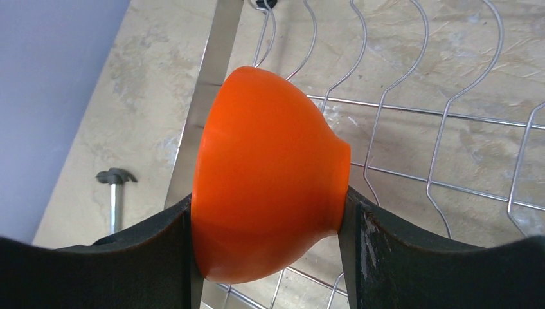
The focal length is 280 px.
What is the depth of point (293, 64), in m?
0.272
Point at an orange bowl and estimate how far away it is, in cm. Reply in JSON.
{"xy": [273, 168], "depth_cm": 10.3}
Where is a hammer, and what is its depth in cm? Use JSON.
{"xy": [116, 176], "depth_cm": 36.2}
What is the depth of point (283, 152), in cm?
10.5
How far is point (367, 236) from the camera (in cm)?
9.4
